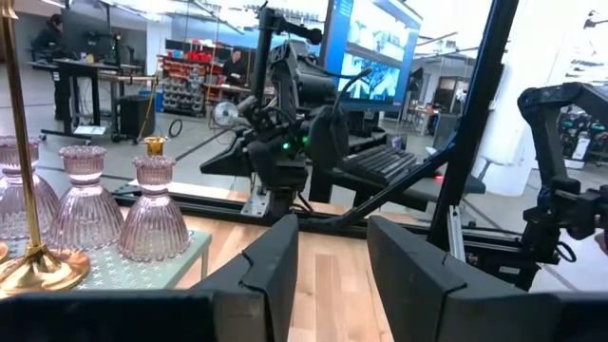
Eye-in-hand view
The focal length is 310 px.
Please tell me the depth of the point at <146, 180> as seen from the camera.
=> 29.3 centimetres
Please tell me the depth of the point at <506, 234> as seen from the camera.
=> 75.0 centimetres
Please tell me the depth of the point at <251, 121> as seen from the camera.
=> 47.2 centimetres
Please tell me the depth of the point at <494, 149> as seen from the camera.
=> 357.6 centimetres
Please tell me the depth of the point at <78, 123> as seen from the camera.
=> 377.2 centimetres
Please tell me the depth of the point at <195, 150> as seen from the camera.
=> 416.0 centimetres
